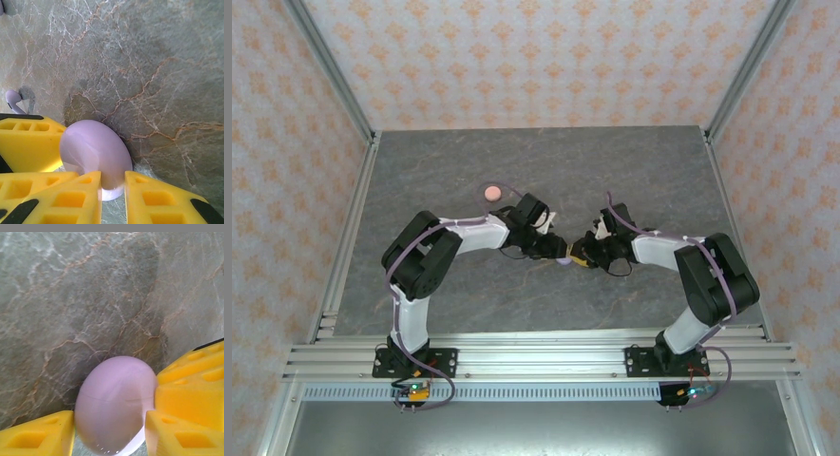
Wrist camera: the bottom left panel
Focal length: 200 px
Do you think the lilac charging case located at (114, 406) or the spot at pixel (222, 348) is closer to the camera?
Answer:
the lilac charging case located at (114, 406)
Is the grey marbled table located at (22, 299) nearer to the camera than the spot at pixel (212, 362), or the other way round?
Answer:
the grey marbled table located at (22, 299)
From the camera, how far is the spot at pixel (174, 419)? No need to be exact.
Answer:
about 77 millimeters
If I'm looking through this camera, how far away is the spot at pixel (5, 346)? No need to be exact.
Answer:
about 71 millimeters
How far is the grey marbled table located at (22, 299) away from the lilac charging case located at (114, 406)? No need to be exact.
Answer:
about 55 millimeters
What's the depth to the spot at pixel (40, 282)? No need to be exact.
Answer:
about 75 millimeters
